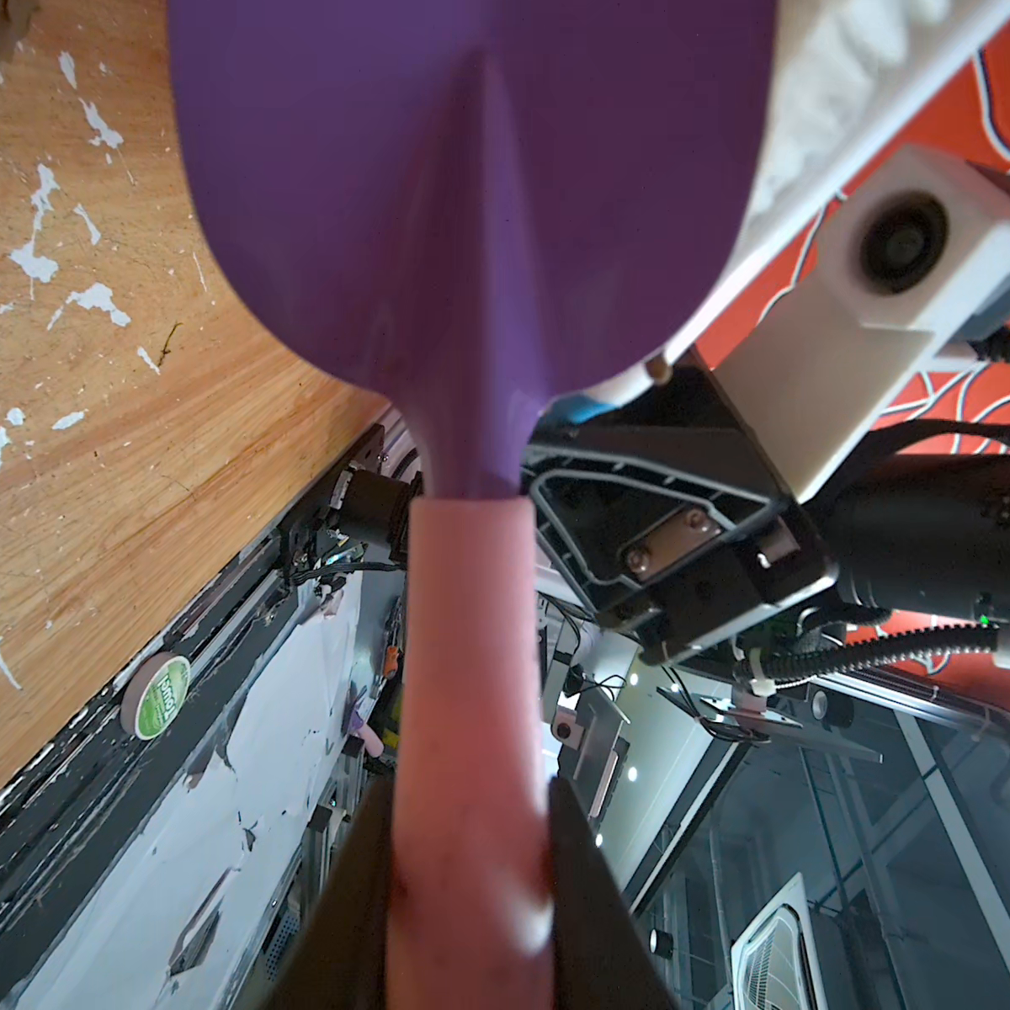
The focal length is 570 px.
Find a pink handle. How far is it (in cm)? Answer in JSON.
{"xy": [471, 899], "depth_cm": 6.8}
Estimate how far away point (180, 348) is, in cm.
28.3
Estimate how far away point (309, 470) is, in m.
0.47
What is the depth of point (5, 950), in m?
0.27
